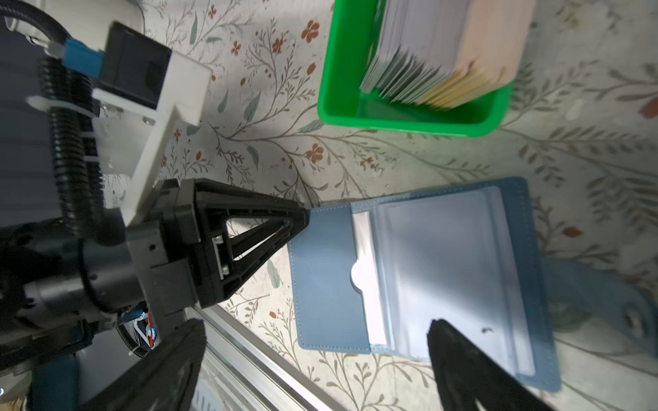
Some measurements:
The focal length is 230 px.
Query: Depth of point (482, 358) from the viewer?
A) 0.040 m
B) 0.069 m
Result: B
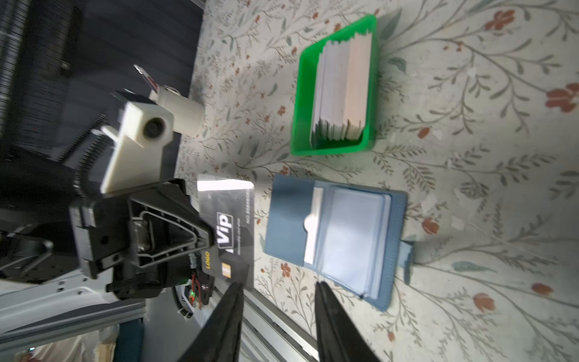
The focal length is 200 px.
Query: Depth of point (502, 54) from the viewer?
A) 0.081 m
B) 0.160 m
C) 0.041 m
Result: B
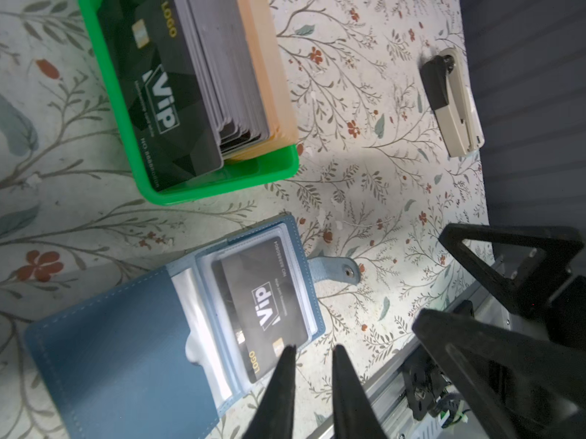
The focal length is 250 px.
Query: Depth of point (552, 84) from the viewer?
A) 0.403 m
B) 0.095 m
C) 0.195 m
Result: A
